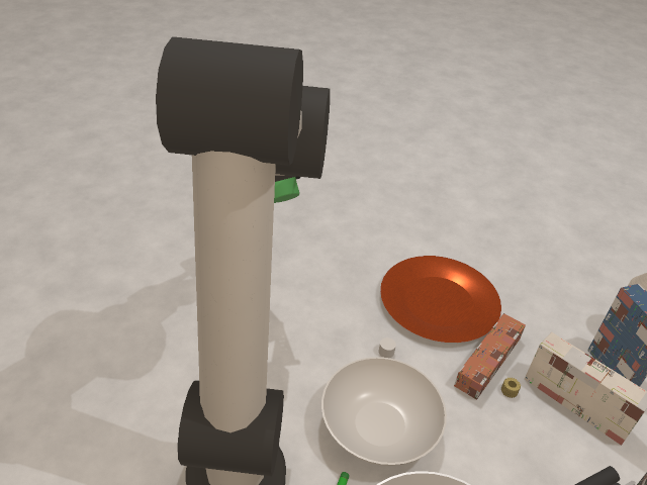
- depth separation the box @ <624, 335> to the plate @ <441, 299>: 16.3 centimetres
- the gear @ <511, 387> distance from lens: 100.6 centimetres
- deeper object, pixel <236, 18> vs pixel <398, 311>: Pixel <236, 18>
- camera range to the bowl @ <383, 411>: 97.4 centimetres
